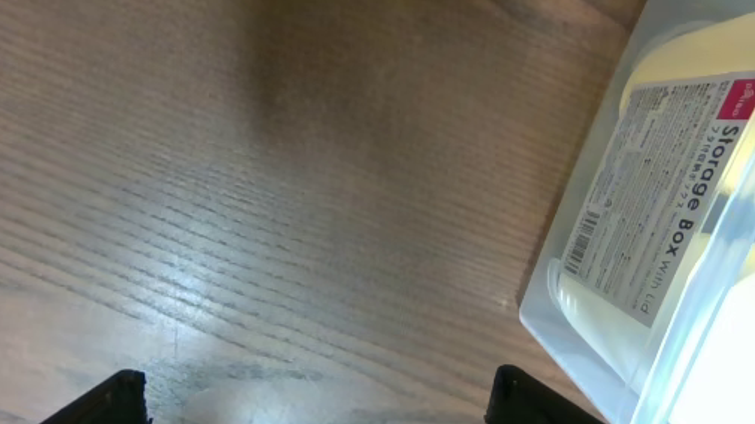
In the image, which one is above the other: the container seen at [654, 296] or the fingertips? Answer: the container seen at [654, 296]
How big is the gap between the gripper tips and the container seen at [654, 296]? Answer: 11.8 centimetres
